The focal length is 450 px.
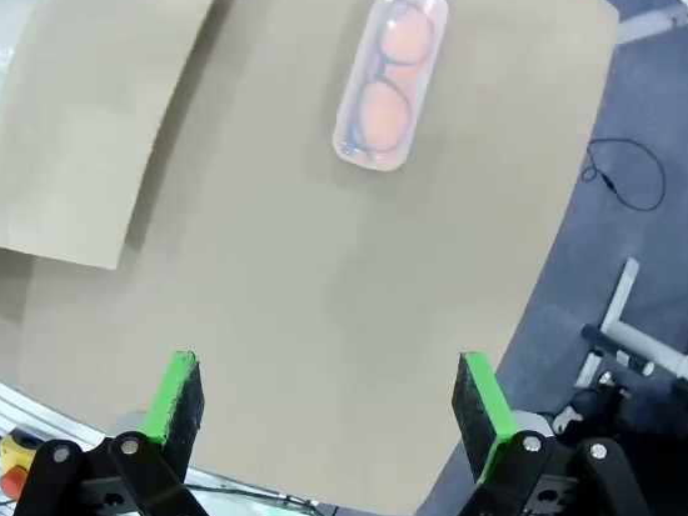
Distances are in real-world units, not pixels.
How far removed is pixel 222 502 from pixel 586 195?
1313 mm

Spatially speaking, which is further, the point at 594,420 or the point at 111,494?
the point at 594,420

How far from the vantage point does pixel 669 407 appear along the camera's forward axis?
4.759ft

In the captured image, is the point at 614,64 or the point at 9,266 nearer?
the point at 9,266

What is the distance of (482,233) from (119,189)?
0.303 meters

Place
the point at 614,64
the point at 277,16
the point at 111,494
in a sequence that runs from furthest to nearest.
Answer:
the point at 614,64, the point at 277,16, the point at 111,494

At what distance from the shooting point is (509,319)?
1.334 ft

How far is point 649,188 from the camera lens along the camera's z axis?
51.76 inches

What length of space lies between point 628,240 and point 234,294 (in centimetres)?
143.8

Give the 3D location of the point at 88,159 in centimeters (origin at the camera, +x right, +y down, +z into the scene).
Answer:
(-18.6, -7.1, 28.8)

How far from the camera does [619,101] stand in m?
1.250

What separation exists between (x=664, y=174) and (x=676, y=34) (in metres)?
0.573

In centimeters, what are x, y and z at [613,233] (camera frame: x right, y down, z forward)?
(90.0, -8.1, 132.6)

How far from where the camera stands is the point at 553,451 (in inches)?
3.63

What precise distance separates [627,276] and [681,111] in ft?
2.203

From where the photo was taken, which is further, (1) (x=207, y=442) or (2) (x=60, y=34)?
(1) (x=207, y=442)

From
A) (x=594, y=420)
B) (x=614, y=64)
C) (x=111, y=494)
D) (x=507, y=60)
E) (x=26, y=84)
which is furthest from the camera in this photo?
(x=594, y=420)

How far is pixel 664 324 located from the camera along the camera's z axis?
1.422 metres

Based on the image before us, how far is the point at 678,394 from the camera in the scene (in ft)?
4.759

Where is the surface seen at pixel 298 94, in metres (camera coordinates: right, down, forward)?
(-0.037, -0.133, 0.350)

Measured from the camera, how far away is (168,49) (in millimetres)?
293

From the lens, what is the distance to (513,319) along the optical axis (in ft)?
1.335

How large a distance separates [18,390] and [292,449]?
0.295 meters
